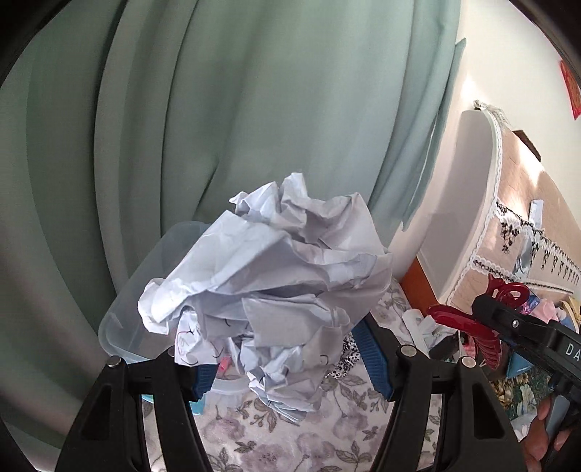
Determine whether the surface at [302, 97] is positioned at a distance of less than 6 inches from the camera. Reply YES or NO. NO.
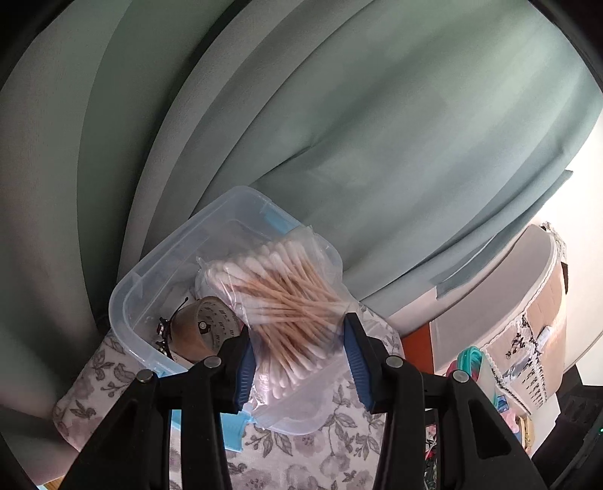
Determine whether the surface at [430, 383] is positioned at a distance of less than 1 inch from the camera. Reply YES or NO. NO.
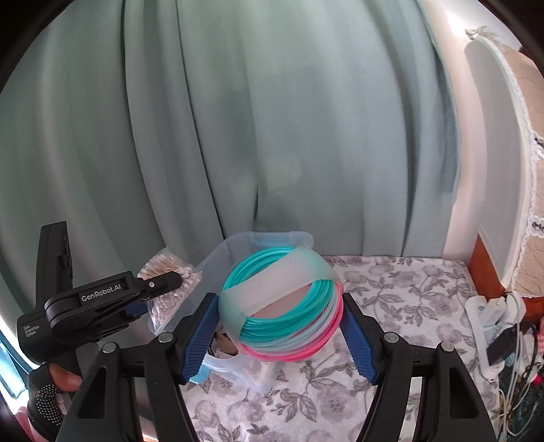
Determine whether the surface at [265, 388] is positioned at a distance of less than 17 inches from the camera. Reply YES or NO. YES.
